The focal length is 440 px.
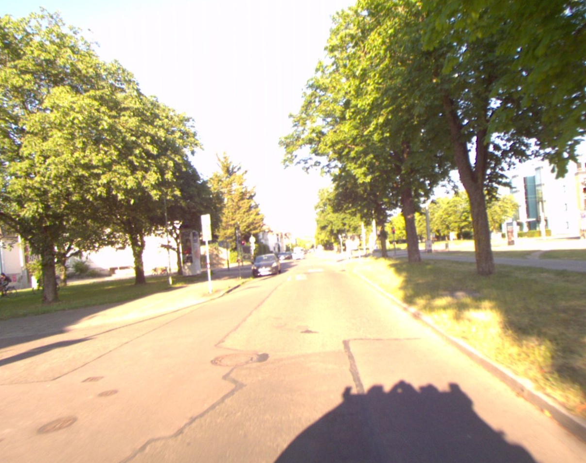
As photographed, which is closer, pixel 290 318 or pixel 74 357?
pixel 74 357

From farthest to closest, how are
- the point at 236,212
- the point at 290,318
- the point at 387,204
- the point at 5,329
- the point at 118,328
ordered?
1. the point at 236,212
2. the point at 387,204
3. the point at 5,329
4. the point at 118,328
5. the point at 290,318

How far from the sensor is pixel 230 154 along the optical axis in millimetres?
70420

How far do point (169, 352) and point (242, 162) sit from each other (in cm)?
6348

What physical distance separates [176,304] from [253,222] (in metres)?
51.0

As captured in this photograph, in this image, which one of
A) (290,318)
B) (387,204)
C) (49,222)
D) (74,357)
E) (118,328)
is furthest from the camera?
(387,204)

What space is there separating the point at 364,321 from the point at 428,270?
1011 cm

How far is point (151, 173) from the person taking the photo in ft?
65.5

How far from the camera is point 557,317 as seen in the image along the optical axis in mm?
7478

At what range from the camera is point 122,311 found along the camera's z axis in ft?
49.6

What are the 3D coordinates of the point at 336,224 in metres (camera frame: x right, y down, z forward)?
(7.11, -1.00, 70.32)

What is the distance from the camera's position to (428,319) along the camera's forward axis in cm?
880

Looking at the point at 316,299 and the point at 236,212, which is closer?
the point at 316,299

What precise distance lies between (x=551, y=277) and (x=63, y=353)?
40.1ft

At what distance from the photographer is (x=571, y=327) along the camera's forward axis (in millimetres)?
6499

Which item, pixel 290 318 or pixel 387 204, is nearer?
pixel 290 318

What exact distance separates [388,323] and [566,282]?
541 cm

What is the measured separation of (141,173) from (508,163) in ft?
48.0

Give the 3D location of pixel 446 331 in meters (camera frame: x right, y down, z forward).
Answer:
(2.66, 1.73, 7.42)

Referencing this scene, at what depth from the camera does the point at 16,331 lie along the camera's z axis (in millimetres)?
12750

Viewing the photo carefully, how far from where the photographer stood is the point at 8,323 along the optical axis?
1421cm

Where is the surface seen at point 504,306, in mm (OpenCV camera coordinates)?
(4541, 1614, 9197)

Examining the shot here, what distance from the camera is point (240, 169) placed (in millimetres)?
70443
